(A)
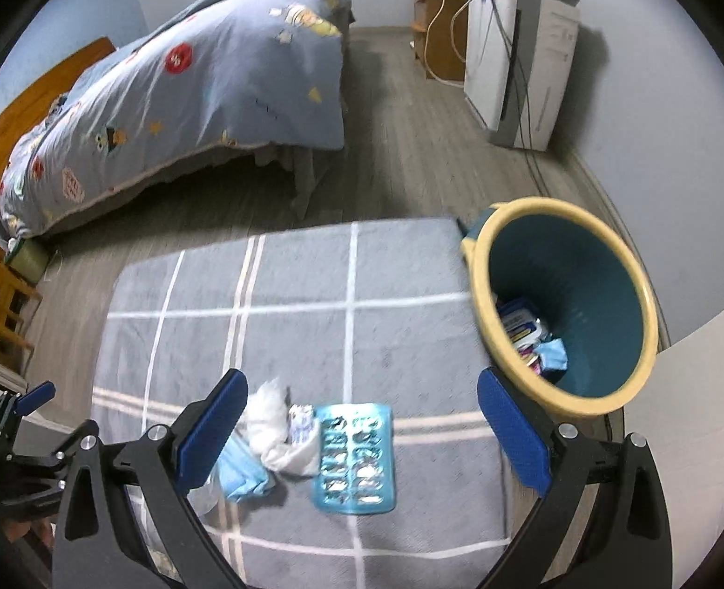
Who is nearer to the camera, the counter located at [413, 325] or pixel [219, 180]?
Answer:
The counter located at [413, 325].
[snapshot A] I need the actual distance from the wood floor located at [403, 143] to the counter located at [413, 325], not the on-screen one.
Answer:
Approximately 73.4 centimetres.
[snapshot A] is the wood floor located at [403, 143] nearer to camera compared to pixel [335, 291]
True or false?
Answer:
False.
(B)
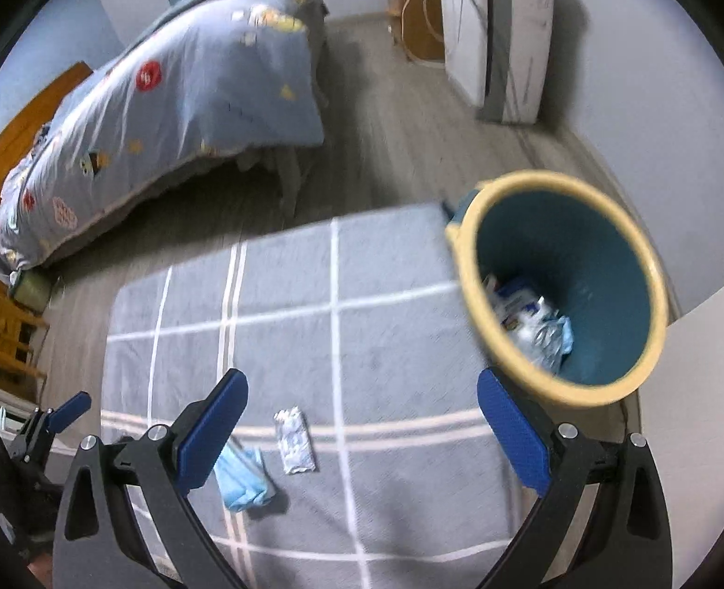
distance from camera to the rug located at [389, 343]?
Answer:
Approximately 25.2 centimetres.
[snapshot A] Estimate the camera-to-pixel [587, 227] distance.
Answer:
Approximately 28.1 centimetres.
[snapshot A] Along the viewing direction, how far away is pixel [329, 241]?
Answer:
Approximately 33.0 centimetres.
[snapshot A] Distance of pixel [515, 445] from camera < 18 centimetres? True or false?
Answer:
True.
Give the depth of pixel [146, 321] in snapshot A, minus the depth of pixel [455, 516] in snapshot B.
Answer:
13.2 centimetres.
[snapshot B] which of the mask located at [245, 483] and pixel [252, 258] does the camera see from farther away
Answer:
Pixel [252, 258].
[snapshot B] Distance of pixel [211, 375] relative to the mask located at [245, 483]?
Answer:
Approximately 12.7 centimetres.
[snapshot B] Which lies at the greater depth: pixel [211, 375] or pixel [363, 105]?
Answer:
Pixel [363, 105].
